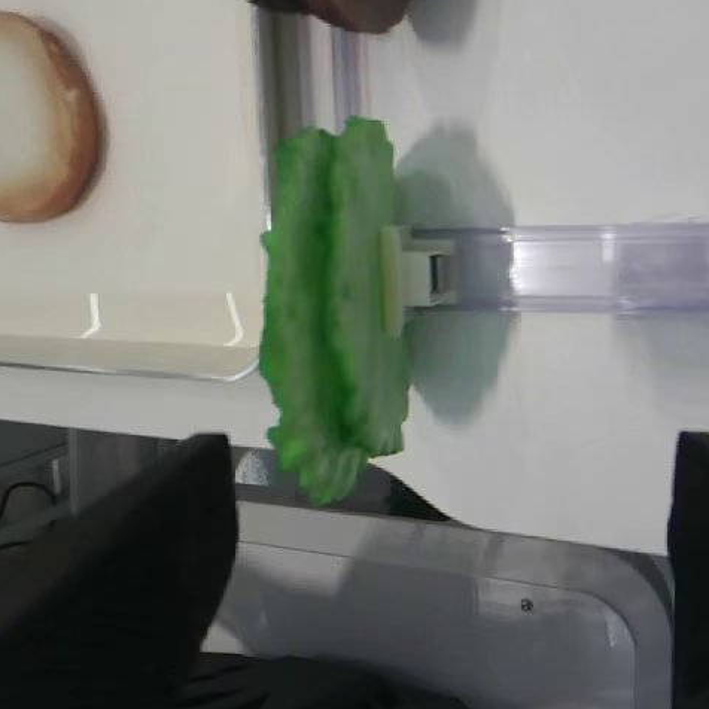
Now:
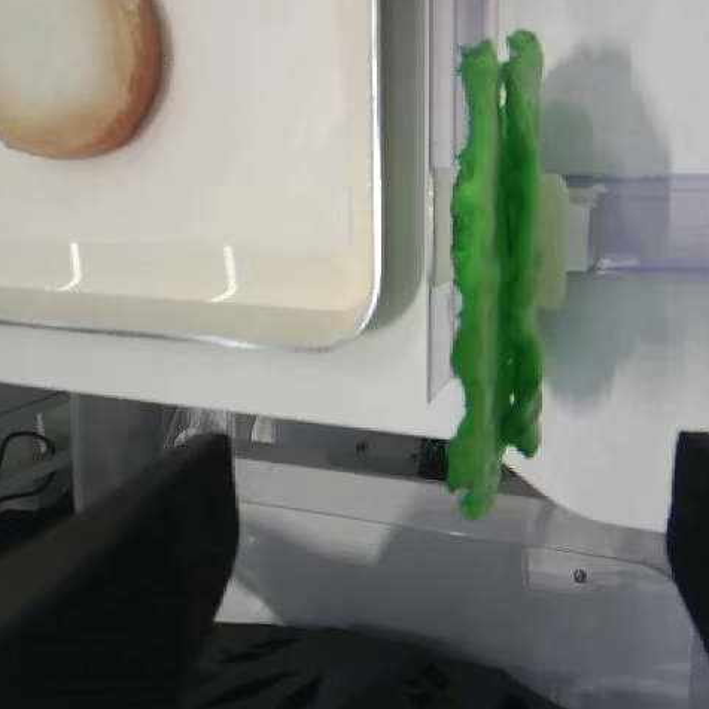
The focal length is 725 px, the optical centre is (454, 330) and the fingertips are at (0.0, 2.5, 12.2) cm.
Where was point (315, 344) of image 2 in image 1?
[224, 375]
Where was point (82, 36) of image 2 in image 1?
[31, 122]
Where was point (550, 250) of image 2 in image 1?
[390, 289]
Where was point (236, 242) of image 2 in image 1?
[162, 290]
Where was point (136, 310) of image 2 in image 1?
[78, 350]
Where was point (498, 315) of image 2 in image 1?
[311, 334]
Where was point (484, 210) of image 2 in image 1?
[281, 252]
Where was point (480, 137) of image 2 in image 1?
[283, 199]
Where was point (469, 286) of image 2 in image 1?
[269, 309]
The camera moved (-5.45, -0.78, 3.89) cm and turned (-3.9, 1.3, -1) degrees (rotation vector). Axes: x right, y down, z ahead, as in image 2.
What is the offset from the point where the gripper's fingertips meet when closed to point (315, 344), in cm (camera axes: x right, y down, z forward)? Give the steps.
Match in image 1: (224, 375)
Lens distortion: small
Corrected for the turn = (224, 375) rotated by (3.9, -1.3, 1) degrees = (206, 322)
Disparity in x = 206 − 315 = -109 px
Pixels from centre = 206 − 454 = -248 px
Depth = (focal length × move right − pixels from centre × move ahead) ÷ disparity = (725 × (-5.45) − (-248) × 3.89) ÷ (-109) = (-3951.25 − (-964.72)) ÷ (-109) = -2986.53 ÷ (-109) = 27.4 cm
Right of the camera = (x − centre x) × depth ÷ focal length = (315 − 454) × 27.4 ÷ 725 = -5.3 cm
Down from the camera = (y − centre y) × depth ÷ focal length = (344 − 330) × 27.4 ÷ 725 = 0.5 cm
From the fingertips = (right, down, depth) − fingertips = (-5.3, 0.5, 27.4) − (0.0, 2.5, 12.2) = (-5.3, -2.0, 15.2) cm
Would closing now pinch that exact spot? no
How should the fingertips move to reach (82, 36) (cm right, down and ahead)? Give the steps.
Match in image 1: (31, 122)
Lens distortion: small
Corrected for the turn = (31, 122) rotated by (3.9, -1.3, 1) degrees = (3, 56)
Disparity in x = 3 − 82 = -79 px
Pixels from centre = 3 − 454 = -451 px
Depth = (focal length × move right − pixels from centre × move ahead) ÷ disparity = (725 × (-5.45) − (-451) × 3.89) ÷ (-79) = (-3951.25 − (-1754.39)) ÷ (-79) = -2196.86 ÷ (-79) = 27.8 cm
Right of the camera ≈ -14.1 cm
Down from the camera ≈ -11.1 cm
From the fingertips = (right, down, depth) − fingertips = (-14.1, -11.1, 27.8) − (0.0, 2.5, 12.2) = (-14.1, -13.6, 15.6) cm
Would closing now pinch that exact spot? no
